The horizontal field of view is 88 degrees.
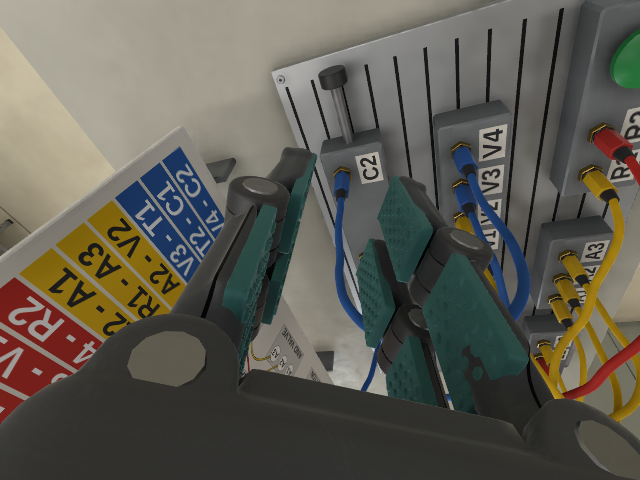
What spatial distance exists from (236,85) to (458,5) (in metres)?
0.205

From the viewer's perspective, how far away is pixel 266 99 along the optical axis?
0.334 metres

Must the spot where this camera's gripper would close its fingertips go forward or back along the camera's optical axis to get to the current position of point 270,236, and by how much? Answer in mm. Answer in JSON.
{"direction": "back", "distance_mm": 50}

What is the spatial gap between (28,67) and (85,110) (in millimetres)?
1169

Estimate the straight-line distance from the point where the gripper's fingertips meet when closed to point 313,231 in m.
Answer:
0.322

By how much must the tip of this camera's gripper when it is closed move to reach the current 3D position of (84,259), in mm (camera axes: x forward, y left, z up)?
(125, 187, -15)

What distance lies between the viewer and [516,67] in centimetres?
28.3

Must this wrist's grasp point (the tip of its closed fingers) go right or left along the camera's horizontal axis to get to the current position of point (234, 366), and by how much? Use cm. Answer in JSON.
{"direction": "left", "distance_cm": 1.7}

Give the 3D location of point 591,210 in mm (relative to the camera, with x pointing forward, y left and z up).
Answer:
(371, -302, 33)

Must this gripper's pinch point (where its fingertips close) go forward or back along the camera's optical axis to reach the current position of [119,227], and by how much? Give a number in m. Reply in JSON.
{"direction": "forward", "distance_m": 0.146}

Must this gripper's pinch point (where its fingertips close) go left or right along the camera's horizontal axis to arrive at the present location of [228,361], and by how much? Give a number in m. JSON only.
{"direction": "left", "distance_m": 0.018}

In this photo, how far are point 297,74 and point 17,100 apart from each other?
4.858ft

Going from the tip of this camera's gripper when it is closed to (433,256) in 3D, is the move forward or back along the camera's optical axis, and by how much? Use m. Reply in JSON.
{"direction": "back", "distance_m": 0.036}

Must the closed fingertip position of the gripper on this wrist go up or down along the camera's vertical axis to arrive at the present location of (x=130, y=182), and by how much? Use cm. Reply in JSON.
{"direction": "up", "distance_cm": 4.8}

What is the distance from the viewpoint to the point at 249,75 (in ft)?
1.051

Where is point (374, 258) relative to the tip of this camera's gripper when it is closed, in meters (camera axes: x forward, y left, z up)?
(0.005, -0.015, -0.008)

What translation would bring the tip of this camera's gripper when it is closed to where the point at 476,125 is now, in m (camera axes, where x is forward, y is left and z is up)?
(0.159, -0.128, 0.098)

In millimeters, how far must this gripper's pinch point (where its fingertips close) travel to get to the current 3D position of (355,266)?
302

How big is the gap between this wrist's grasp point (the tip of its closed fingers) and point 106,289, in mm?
233

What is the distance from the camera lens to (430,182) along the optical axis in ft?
1.205
